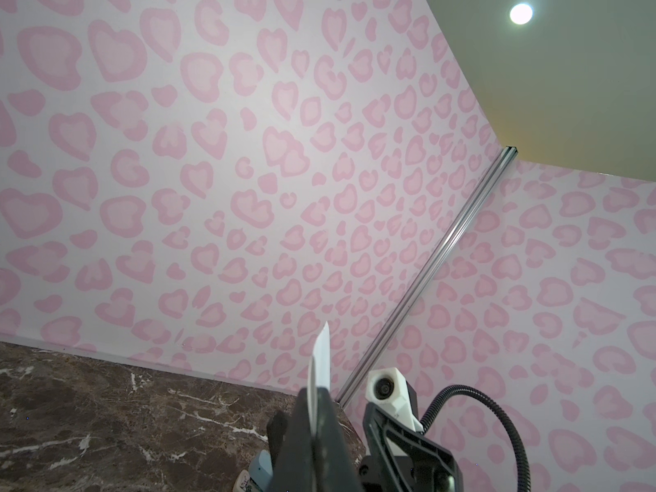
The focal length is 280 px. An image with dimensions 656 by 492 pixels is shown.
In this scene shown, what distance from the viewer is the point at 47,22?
13.62 inches

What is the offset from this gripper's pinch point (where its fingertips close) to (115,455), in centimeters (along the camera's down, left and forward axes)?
(23.1, 29.9, 28.3)

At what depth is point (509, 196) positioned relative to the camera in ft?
2.91

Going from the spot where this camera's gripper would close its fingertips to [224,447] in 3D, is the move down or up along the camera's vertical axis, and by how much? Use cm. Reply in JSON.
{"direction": "down", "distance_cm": 29.9}

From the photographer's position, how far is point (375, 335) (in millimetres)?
940

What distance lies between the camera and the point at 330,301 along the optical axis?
0.78 metres

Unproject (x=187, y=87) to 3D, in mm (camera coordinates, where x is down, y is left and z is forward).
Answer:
(-251, 240, 452)

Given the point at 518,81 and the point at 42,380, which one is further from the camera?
the point at 518,81

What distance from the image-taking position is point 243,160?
1.765 feet

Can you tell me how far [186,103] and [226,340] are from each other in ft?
1.58

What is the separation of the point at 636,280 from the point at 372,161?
0.62 meters

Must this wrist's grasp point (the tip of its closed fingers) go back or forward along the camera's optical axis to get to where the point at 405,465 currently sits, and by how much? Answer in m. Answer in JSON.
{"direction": "forward", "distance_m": 0.107}

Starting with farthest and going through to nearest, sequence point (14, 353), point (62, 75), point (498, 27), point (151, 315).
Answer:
point (498, 27), point (151, 315), point (14, 353), point (62, 75)

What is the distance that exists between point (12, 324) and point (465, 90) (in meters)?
1.10

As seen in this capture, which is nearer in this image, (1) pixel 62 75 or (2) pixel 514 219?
(1) pixel 62 75

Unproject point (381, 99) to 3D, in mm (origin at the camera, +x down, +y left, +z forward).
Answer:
(-323, -124, 657)

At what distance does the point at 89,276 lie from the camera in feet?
1.52

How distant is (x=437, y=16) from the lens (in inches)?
25.99

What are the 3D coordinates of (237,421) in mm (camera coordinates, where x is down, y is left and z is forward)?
(346, 193, 571)

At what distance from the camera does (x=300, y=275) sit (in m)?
0.70

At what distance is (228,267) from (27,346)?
34.0 centimetres

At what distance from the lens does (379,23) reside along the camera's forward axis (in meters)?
0.59

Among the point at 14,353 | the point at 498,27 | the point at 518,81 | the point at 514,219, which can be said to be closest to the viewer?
the point at 14,353

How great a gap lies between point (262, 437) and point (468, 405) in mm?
524

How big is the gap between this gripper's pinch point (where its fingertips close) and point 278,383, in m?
0.78

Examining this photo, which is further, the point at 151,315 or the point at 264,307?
the point at 264,307

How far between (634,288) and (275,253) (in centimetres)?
78.4
